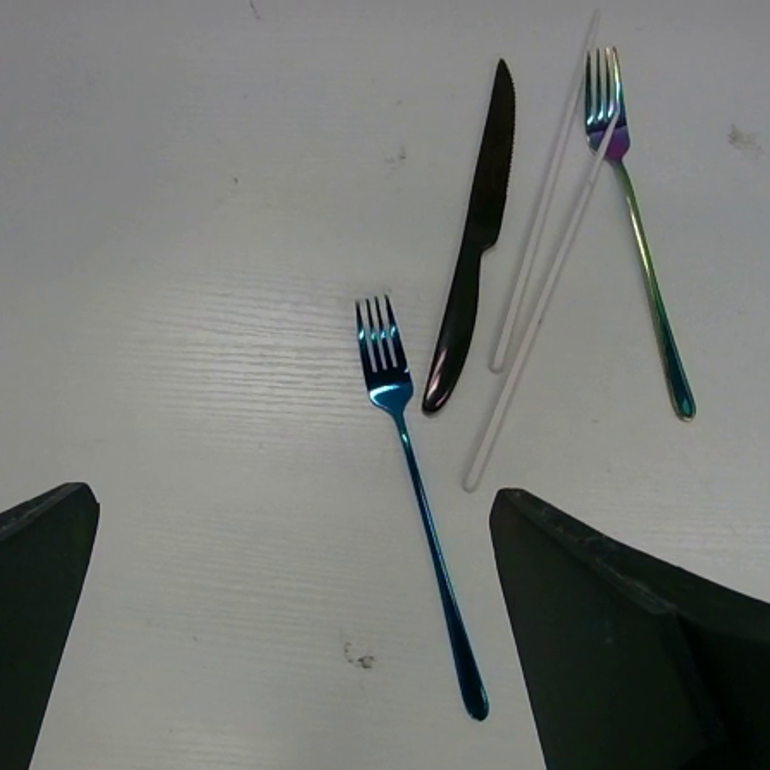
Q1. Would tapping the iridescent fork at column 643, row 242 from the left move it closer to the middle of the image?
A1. No

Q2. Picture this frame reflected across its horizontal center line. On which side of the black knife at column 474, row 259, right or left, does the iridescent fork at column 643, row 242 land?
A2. Right

